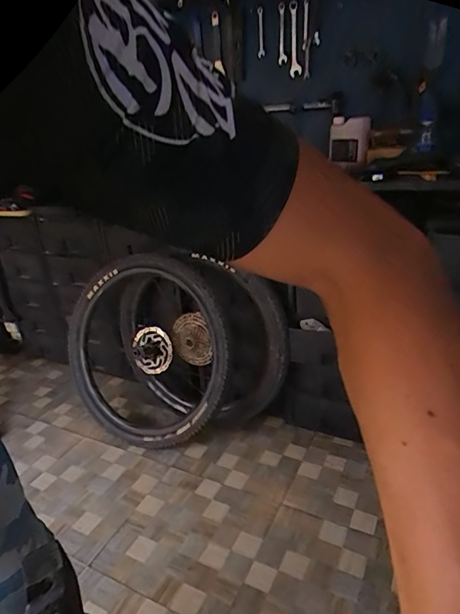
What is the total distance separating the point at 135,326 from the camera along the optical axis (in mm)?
1563

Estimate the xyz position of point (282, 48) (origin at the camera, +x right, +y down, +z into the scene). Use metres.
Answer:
(0.172, -0.848, 1.422)

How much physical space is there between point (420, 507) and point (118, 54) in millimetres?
242

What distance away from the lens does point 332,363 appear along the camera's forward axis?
1324 millimetres

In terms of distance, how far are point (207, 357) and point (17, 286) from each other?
107.2cm

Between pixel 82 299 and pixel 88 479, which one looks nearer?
pixel 88 479

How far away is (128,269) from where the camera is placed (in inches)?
58.27

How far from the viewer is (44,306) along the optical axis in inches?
79.24

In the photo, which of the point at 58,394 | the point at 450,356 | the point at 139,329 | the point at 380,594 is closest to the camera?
the point at 450,356

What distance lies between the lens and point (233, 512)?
121.1 centimetres

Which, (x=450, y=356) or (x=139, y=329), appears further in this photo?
(x=139, y=329)

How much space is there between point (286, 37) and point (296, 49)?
5.9 centimetres

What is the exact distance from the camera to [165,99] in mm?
195

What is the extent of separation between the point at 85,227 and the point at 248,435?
1.06 metres

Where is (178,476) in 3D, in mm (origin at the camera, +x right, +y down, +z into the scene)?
(-172, 560, 1360)

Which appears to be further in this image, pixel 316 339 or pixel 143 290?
pixel 143 290

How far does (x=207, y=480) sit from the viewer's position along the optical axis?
132.4cm

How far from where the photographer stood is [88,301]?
1556 millimetres

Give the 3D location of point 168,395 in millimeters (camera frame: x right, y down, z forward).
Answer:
(-236, 341, 1592)

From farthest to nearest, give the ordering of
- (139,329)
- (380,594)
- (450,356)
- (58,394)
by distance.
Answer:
(58,394)
(139,329)
(380,594)
(450,356)

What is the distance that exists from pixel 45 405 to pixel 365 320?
179.5 cm

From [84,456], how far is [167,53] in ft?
4.94

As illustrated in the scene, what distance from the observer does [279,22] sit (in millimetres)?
1388
